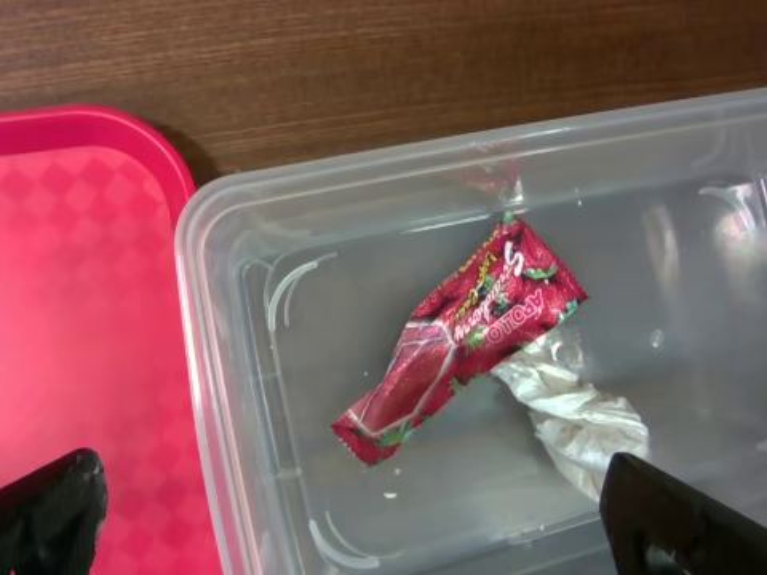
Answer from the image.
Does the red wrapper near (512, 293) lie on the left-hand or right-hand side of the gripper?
Right
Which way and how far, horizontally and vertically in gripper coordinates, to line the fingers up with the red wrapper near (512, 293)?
7.6cm to the right and 3.6cm down
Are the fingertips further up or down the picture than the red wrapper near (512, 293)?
Down
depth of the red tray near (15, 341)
22.8cm
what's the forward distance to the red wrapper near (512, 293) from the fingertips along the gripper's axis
15.5cm
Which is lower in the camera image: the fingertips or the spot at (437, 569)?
The spot at (437, 569)
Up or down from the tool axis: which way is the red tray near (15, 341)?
Down
